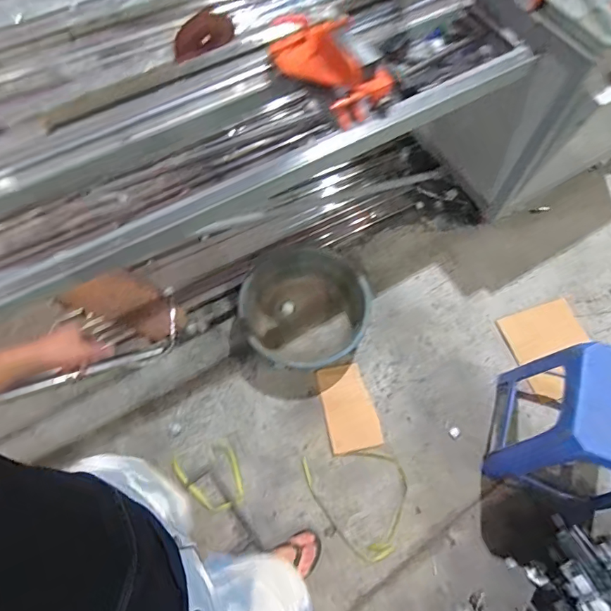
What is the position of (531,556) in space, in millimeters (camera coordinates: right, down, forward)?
(604, 672, 1173)

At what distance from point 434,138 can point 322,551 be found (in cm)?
143.3

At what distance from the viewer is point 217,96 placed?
3.352 feet

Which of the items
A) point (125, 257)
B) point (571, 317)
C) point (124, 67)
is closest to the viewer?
point (125, 257)

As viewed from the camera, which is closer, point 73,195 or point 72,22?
point 73,195

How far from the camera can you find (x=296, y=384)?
137.0 centimetres

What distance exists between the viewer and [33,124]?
5.495 feet

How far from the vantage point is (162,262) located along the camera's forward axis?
155.2 centimetres

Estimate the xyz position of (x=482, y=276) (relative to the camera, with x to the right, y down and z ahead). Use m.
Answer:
(0.630, -0.104, 1.558)

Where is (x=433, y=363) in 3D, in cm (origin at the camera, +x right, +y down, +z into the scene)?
(41.2, 18.6, 140.5)

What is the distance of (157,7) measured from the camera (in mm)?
1911

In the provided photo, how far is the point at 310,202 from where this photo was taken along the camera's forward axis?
64.05 inches

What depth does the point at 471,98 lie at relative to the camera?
107.7cm

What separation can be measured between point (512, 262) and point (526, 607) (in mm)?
1057

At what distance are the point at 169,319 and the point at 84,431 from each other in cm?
42.7

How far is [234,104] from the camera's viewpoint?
1047 millimetres

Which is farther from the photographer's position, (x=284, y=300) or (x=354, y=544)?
(x=284, y=300)

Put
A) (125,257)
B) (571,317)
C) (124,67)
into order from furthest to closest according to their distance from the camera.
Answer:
(124,67) → (571,317) → (125,257)

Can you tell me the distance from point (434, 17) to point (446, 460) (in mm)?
1215

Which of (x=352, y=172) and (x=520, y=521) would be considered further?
(x=352, y=172)

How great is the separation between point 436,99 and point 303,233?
26.90 inches

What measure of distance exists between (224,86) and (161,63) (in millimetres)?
955

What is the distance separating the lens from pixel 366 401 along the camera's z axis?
133.4 centimetres
